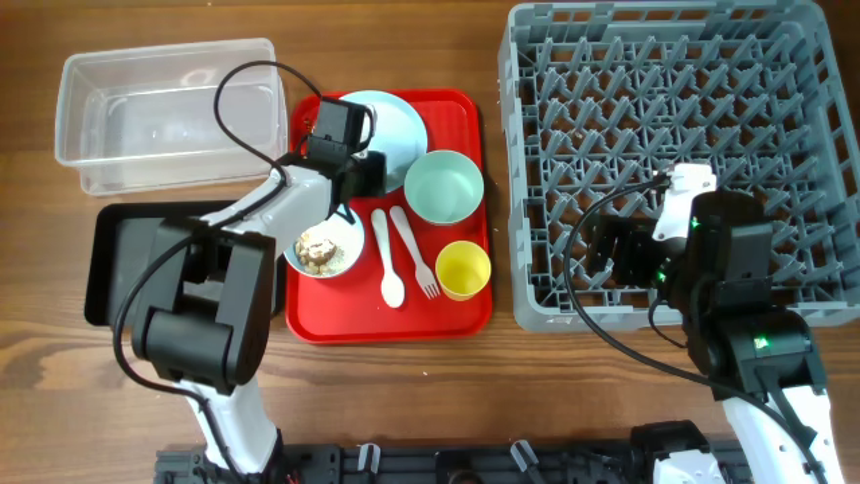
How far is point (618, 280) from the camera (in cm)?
64.3
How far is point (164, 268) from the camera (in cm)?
48.5
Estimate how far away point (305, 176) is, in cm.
64.5
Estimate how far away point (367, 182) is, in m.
0.856
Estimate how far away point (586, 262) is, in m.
0.664
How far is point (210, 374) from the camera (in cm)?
48.7
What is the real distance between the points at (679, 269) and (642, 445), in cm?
23.8
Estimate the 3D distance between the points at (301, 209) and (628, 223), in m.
0.330
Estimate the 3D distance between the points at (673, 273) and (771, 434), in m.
0.181
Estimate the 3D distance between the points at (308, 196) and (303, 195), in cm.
1.1
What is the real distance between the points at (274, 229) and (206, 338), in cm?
11.2
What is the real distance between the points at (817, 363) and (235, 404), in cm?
48.4
